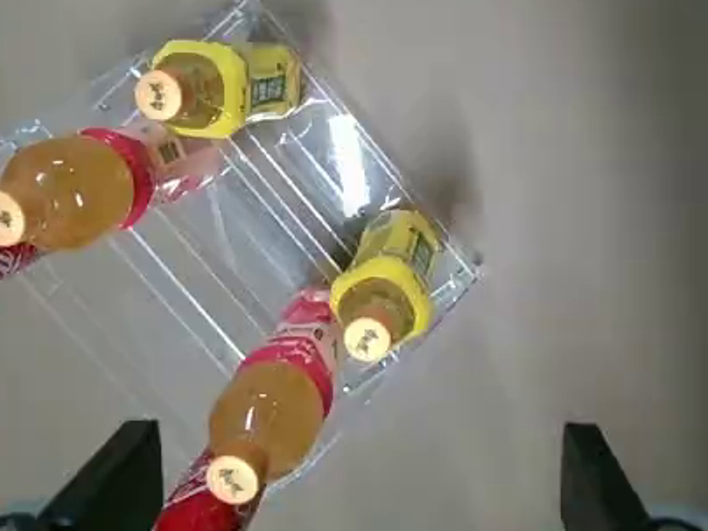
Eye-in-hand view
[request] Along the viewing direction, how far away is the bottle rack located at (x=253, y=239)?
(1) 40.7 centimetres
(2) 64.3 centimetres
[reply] 2
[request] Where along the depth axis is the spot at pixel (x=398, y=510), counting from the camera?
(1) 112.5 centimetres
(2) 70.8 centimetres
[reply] 2
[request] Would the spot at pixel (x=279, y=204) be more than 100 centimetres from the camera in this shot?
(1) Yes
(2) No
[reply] 2
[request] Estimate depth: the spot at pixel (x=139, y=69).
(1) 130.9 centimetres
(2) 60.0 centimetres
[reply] 2
